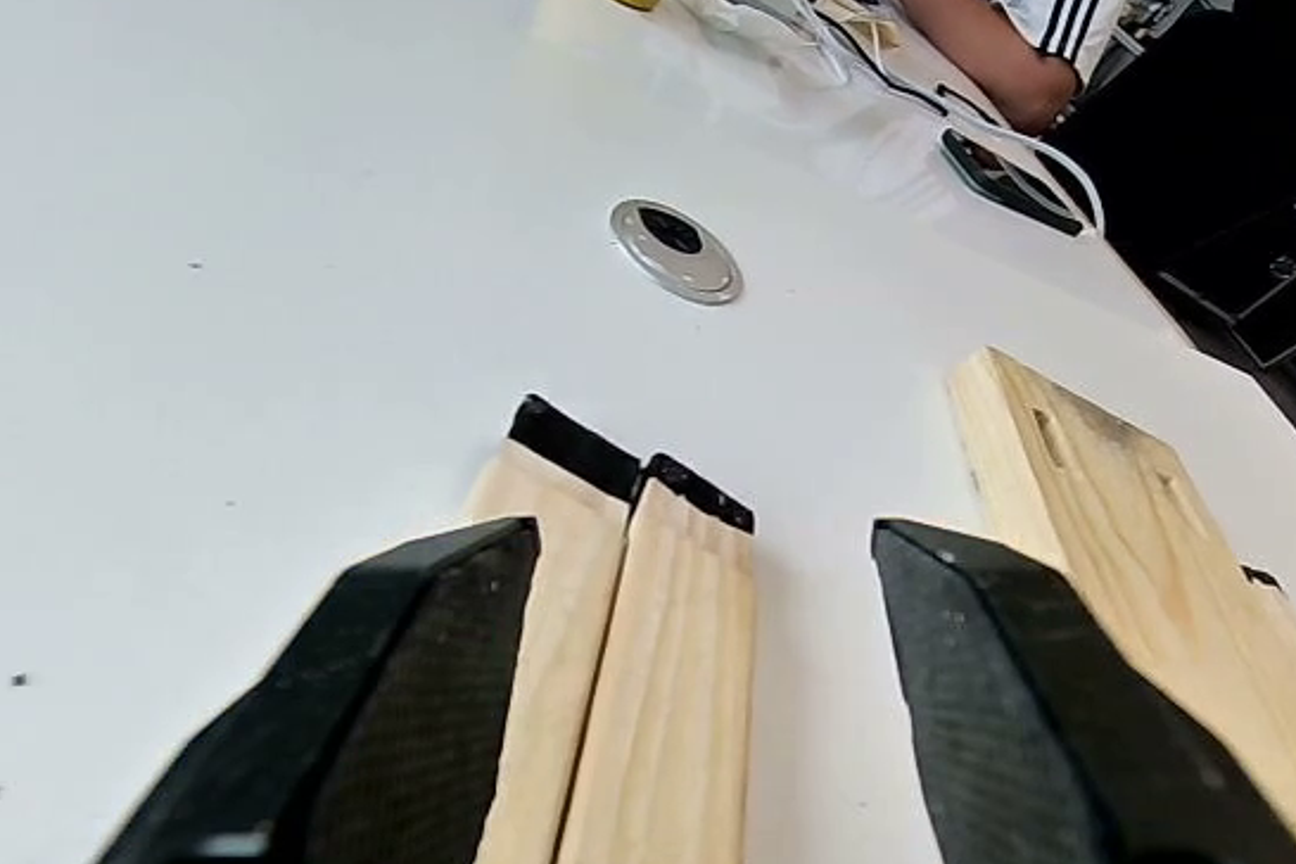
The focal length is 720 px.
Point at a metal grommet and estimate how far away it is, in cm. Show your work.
Pixel: (658, 236)
Endpoints: (616, 206), (735, 296)
Apparent size = sqrt((735 - 616)^2 + (296 - 206)^2) = 149 px
Actual size ≈ 6.0 cm
Distance = focal length * actual size / apparent size = 720 * 6.0 / 149 = 29.0 cm
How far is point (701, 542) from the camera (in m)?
0.178
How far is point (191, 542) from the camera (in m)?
0.140
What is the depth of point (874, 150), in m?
0.530
